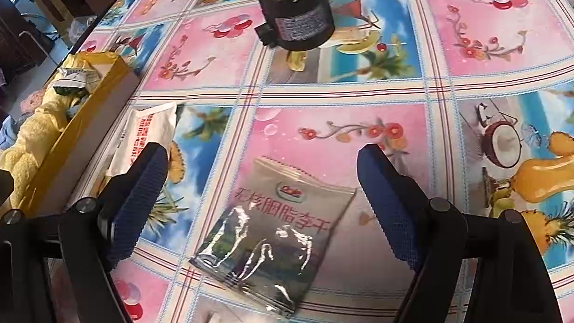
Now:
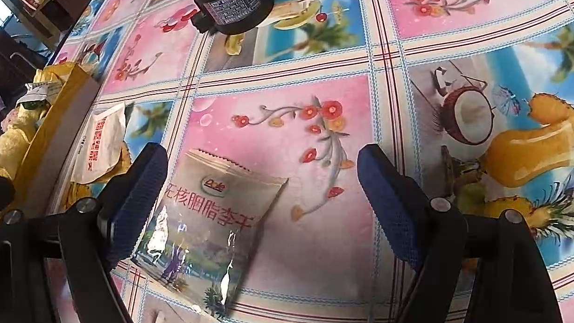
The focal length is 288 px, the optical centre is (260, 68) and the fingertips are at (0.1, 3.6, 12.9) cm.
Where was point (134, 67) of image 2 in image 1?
[182, 67]
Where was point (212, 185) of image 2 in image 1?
[288, 191]
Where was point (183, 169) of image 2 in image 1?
[255, 174]
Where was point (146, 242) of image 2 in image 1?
[212, 244]
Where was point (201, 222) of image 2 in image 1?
[276, 225]
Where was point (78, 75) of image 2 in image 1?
[120, 67]
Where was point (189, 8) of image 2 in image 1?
[242, 18]
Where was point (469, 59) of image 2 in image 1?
[505, 99]
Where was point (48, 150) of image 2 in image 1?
[80, 140]
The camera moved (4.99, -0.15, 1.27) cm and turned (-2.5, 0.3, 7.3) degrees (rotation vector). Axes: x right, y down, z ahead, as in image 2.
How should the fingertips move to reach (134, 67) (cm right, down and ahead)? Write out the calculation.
In image 1: (182, 67)
Lens distortion: too large to triangulate
Estimated depth ≈ 29.0 cm
Right of the camera ≈ -13.6 cm
Down from the camera ≈ -0.1 cm
From the fingertips = (right, down, depth) - fingertips = (-13.6, -0.1, 29.0) - (0.1, 3.6, 12.9) = (-13.7, -3.7, 16.1) cm
Between the fingers? no
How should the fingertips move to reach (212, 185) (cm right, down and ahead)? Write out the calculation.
In image 1: (288, 191)
Lens distortion: too large to triangulate
Estimated depth ≈ 14.7 cm
Right of the camera ≈ -2.7 cm
Down from the camera ≈ 6.4 cm
From the fingertips = (right, down, depth) - fingertips = (-2.7, 6.4, 14.7) - (0.1, 3.6, 12.9) = (-2.8, 2.8, 1.8) cm
Between the fingers? no
